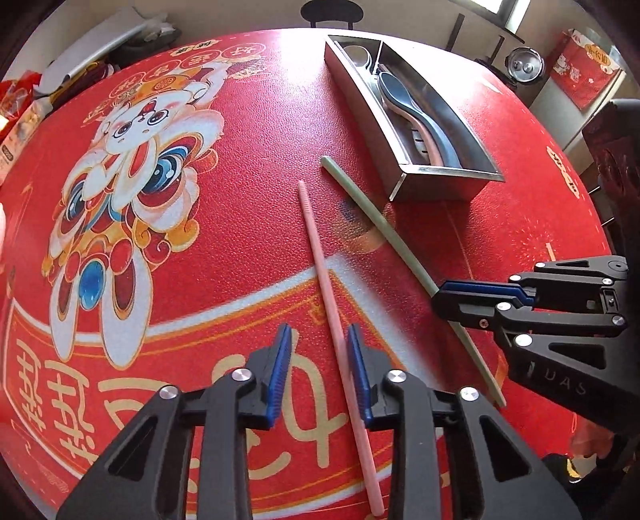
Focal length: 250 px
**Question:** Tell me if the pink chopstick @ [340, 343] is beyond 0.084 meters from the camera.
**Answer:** yes

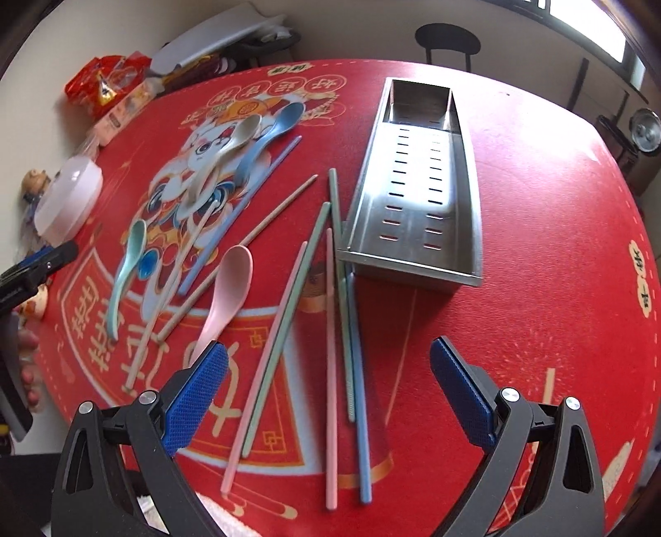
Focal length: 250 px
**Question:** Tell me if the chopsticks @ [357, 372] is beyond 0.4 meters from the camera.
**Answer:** no

